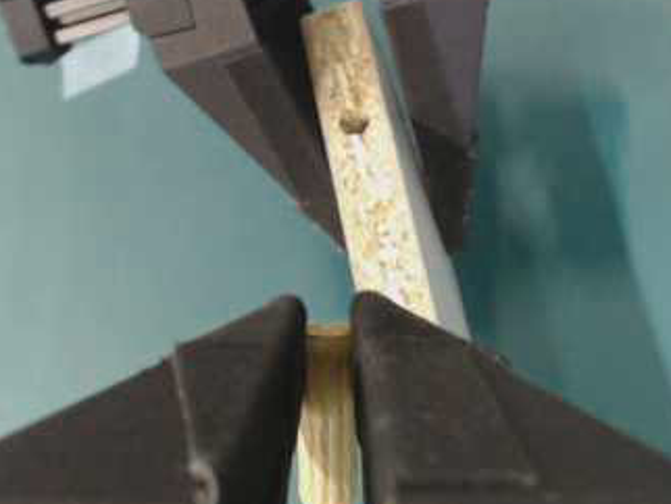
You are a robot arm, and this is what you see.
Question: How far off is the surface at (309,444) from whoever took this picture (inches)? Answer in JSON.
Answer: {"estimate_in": 6.1}

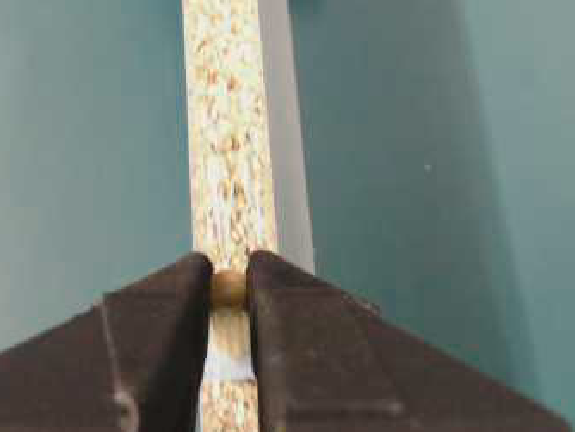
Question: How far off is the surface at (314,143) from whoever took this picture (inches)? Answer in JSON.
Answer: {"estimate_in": 10.4}

